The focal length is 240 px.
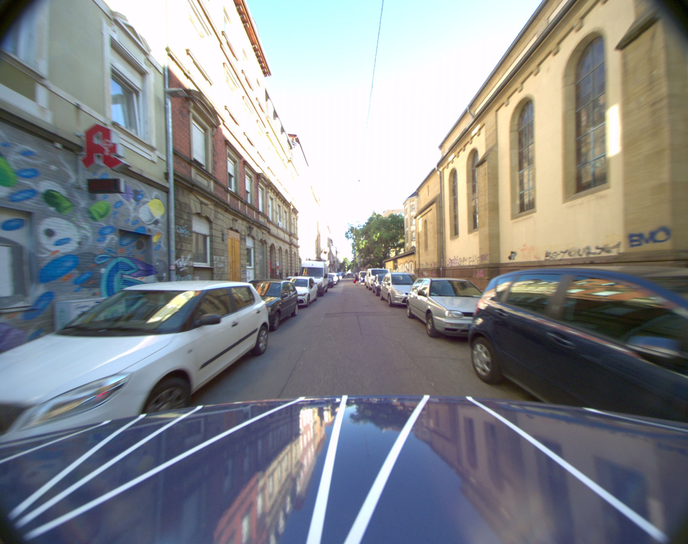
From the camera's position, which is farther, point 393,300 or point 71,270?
point 393,300

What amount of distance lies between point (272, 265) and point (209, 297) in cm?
1623

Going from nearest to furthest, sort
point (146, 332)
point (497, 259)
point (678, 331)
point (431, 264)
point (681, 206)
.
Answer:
point (678, 331), point (146, 332), point (681, 206), point (497, 259), point (431, 264)

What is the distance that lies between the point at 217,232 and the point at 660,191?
13.1 meters

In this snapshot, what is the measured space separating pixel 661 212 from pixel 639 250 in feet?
2.62

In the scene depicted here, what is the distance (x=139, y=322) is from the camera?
12.1ft

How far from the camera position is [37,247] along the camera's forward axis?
450 centimetres

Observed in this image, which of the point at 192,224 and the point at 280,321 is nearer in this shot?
the point at 280,321

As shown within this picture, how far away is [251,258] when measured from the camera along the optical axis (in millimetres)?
14911

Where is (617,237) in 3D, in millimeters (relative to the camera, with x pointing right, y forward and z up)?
(6780, 6010, 912)

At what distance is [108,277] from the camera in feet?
19.0

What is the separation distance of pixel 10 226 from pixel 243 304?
4.22 m

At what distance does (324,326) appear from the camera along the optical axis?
787 cm

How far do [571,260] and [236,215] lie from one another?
44.2 feet

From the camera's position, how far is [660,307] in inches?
66.7

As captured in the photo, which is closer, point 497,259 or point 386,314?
point 386,314

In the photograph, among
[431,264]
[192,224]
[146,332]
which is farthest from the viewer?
[431,264]

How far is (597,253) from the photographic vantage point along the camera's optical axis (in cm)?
653

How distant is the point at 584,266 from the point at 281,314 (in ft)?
29.0

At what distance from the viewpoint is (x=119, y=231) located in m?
6.11

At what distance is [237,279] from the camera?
1256 centimetres

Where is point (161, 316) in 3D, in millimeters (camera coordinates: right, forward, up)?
(-2839, 3724, -640)

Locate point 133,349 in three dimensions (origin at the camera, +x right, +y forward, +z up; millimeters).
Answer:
(-2171, 2470, -760)
